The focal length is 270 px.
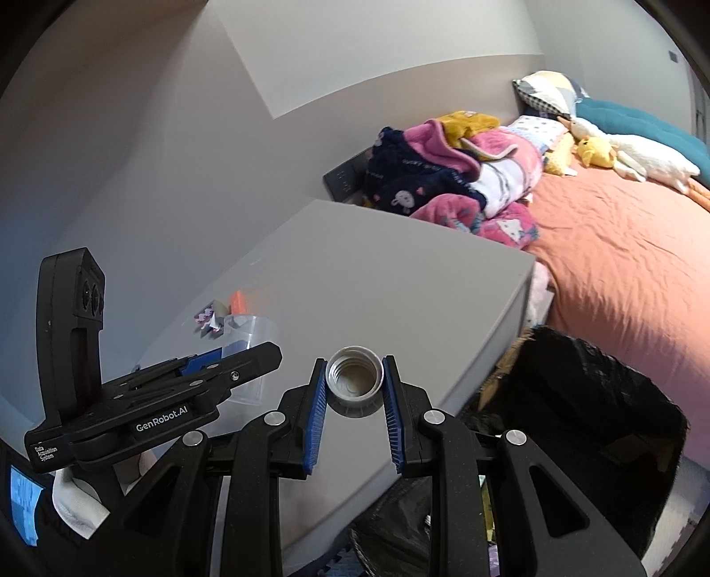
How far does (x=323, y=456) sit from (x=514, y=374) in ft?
0.99

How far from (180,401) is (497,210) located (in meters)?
0.71

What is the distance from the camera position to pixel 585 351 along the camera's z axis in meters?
0.26

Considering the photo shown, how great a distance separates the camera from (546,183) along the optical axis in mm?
770

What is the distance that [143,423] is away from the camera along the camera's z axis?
80 mm

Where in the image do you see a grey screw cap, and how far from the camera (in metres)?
(353,382), 0.124 metres

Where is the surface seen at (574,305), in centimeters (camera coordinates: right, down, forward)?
(55.5, 1.7, 52.9)

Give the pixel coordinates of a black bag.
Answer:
[577,426]

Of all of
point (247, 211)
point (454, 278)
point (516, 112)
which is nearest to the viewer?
point (454, 278)

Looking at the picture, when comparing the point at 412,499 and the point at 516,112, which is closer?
the point at 412,499

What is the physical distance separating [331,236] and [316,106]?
0.34m

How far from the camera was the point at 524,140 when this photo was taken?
659 millimetres

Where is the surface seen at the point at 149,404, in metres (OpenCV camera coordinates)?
(-0.087, 0.044, 0.084)

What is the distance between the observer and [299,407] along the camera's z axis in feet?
0.29

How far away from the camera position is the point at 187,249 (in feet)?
1.53

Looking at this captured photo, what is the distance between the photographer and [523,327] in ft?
1.14

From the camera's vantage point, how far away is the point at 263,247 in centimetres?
53.9

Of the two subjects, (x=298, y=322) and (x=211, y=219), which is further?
(x=211, y=219)

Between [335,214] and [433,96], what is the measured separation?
0.61 m
